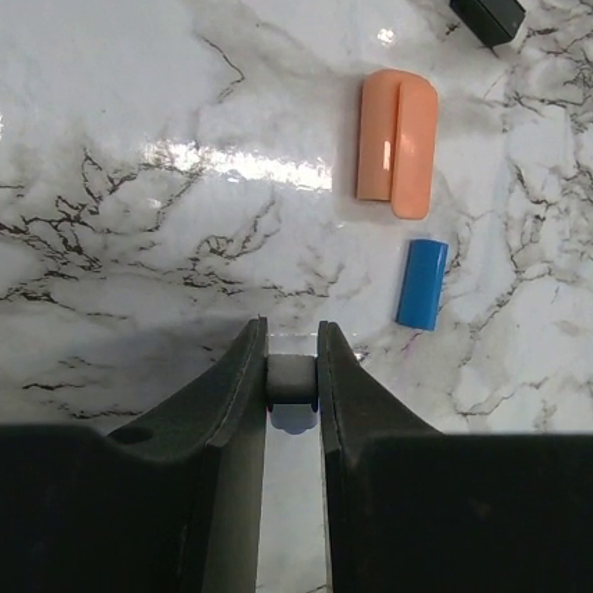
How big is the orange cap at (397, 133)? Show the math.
Real size ≈ 4.2 cm
Endpoints: (394, 211), (401, 71)
Size in the image = √((401 − 394)² + (211 − 71)²) = 140 px
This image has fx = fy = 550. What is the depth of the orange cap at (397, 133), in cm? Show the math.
Distance = focal length × real size / size in the image = 550 × 4.2 / 140 = 16.5 cm
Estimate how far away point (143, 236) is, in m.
0.14
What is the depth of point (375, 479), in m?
0.04
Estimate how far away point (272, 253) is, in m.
0.16
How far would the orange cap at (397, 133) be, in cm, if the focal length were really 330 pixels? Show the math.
Distance = focal length × real size / size in the image = 330 × 4.2 / 140 = 9.9 cm
